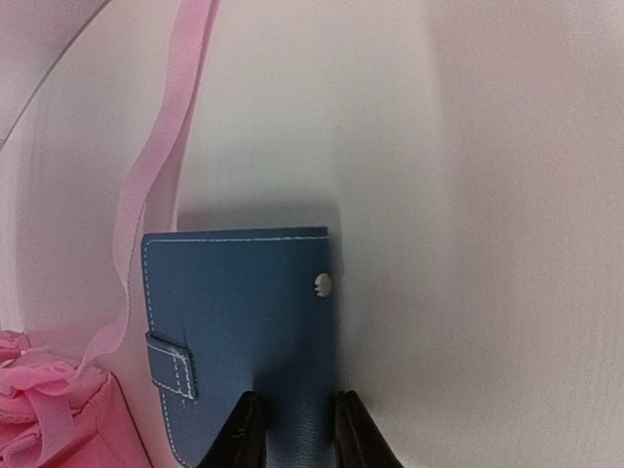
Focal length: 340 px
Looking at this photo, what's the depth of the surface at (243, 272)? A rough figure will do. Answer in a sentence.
I'd say 9 cm.
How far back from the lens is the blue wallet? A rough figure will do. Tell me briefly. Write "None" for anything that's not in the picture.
Depth: 9 cm.
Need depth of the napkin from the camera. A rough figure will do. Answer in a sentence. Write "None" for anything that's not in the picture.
None
